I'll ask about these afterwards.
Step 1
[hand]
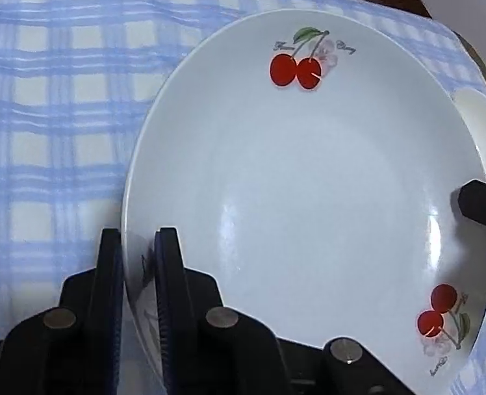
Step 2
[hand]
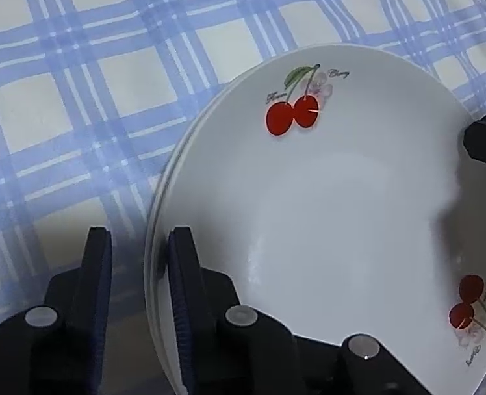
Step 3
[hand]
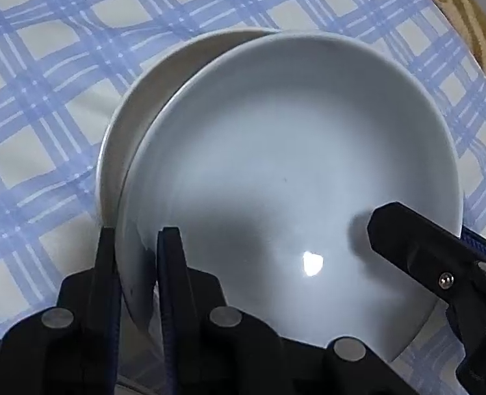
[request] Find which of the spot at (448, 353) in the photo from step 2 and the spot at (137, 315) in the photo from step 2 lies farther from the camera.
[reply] the spot at (448, 353) in the photo from step 2
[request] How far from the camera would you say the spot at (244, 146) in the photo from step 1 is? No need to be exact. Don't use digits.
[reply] one hundred sixty-six millimetres
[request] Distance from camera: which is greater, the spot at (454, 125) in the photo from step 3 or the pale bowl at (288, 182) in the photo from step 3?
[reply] the spot at (454, 125) in the photo from step 3
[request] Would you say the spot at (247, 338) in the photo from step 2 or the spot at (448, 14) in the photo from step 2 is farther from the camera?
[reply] the spot at (448, 14) in the photo from step 2
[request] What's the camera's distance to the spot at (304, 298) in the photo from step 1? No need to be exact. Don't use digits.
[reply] one hundred sixty-eight millimetres
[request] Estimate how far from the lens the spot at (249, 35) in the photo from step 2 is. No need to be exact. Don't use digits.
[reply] one hundred eighty-seven millimetres
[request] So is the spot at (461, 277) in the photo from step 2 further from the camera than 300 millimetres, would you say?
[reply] no
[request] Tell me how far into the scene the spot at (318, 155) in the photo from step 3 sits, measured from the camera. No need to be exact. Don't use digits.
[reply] one hundred fifty-one millimetres
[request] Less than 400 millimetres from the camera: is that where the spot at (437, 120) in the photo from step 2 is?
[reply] yes
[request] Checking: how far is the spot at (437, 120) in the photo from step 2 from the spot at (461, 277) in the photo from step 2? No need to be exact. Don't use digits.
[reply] eighty-three millimetres
